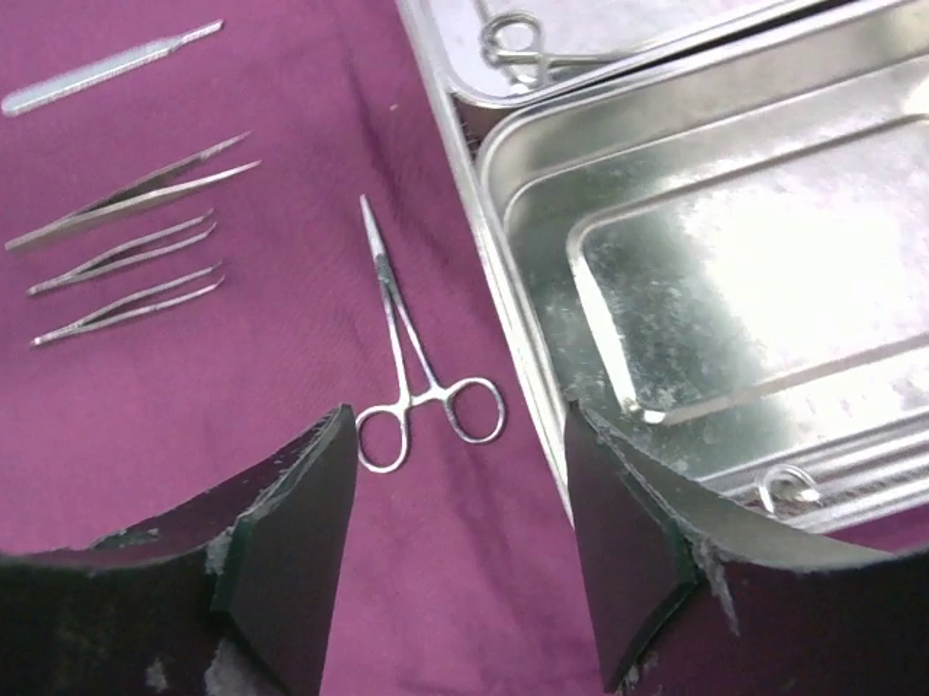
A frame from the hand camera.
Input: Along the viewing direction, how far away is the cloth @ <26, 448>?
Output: 28.4 centimeters.
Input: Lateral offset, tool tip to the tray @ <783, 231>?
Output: 13.5 centimeters to the right.
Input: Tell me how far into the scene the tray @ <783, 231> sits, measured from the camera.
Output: 26.2 centimeters.
